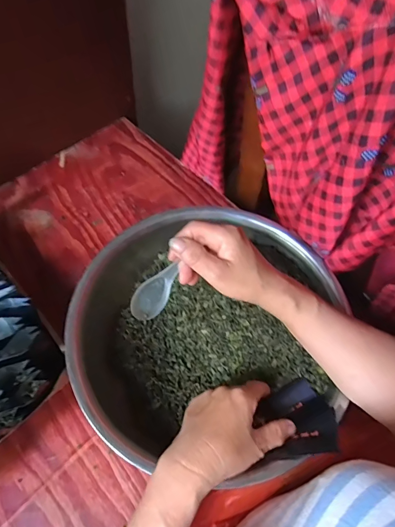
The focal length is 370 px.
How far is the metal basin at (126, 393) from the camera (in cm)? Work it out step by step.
Edge pixels: (68, 312), (350, 312)
True size ≈ 36.7 cm
Size in the image = 350 - 68 = 282 px
Depth = focal length × true size / size in the image = 370 × 36.7 / 282 = 48.2 cm
